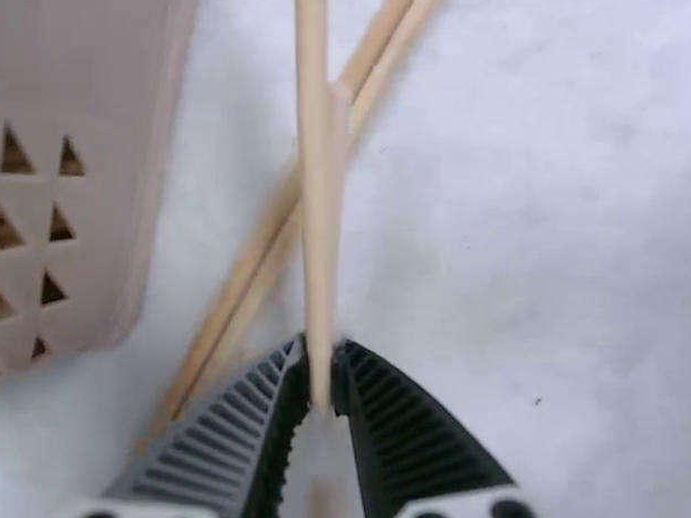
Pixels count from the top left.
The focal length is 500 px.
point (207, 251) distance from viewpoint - 144 mm.
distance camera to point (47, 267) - 115 mm.
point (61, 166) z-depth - 112 mm.
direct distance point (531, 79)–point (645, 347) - 72 mm.
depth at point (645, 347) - 127 mm.
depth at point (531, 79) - 122 mm.
